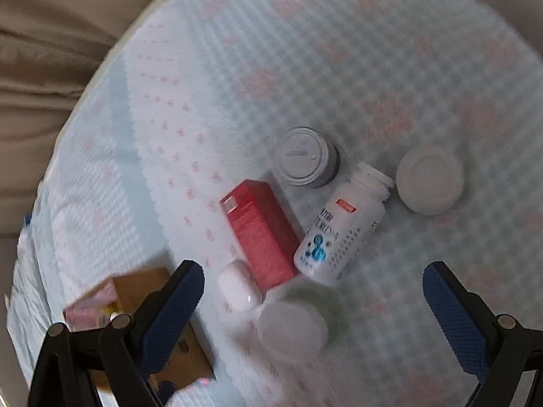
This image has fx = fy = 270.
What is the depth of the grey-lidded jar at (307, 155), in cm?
23.3
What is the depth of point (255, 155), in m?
0.285
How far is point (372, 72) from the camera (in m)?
0.247
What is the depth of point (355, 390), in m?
0.218
